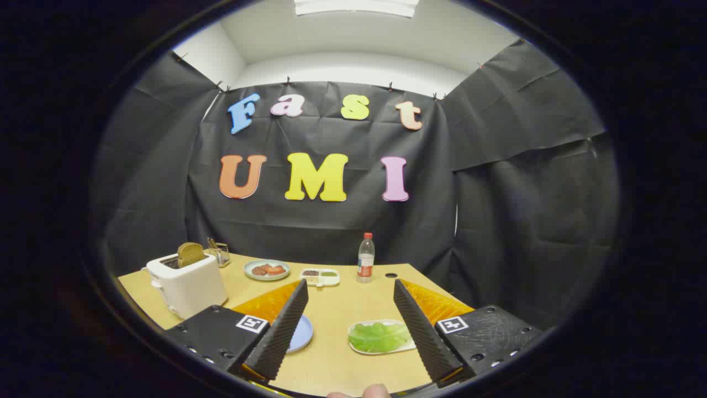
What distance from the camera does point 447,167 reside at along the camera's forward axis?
108.0cm

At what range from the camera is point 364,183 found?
1.049 m

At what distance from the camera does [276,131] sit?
3.247 feet

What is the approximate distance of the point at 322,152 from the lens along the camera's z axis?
1.029 meters

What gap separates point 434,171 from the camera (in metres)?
1.085

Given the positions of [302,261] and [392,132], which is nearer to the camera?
[302,261]

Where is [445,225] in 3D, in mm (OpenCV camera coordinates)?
(571, 178, 1066)

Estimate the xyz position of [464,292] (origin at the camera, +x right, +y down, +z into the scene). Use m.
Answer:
(0.685, 0.670, 0.844)

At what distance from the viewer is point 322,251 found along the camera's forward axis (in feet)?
3.200

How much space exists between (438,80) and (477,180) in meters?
1.143

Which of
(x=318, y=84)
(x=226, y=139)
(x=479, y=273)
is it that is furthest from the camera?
(x=318, y=84)

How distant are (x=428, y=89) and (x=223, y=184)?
1.760 metres

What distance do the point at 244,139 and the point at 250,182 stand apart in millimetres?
360

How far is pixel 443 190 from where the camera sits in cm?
107.0

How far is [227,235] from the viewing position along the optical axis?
2.841 ft

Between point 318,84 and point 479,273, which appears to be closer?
point 479,273

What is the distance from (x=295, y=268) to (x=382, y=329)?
56.7 cm

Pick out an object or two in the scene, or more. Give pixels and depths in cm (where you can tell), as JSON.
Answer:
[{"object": "desk", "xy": [342, 309], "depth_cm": 42.5}, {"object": "square black-and-white coded marker", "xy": [252, 323]}, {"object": "bottle", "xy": [365, 257], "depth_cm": 65.0}]
